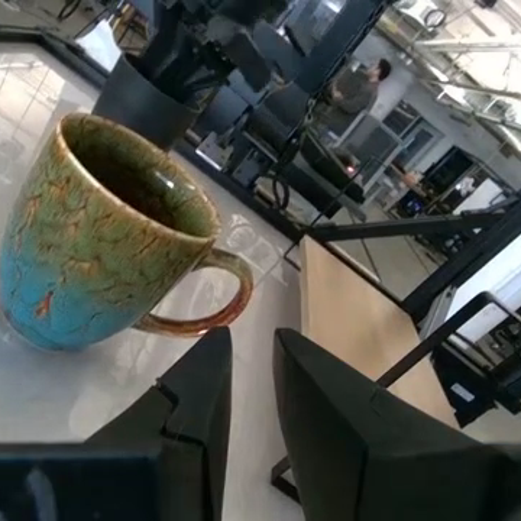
Input: Ignore everything else; how wide is the brown mug? (in centimeters)
Output: 11.7 cm
Input: Compute the depth of the brown mug in camera coordinates. (in centimeters)
Output: 21.7 cm
